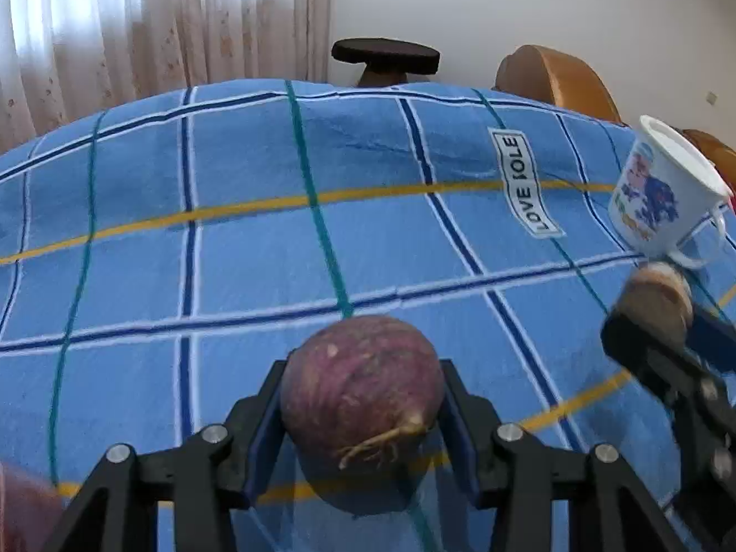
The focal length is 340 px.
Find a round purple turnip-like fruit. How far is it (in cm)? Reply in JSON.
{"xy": [361, 389], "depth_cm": 7.8}
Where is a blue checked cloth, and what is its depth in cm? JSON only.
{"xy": [133, 264], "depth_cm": 16.4}
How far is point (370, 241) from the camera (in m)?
0.188
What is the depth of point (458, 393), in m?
0.094
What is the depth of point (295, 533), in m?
0.093
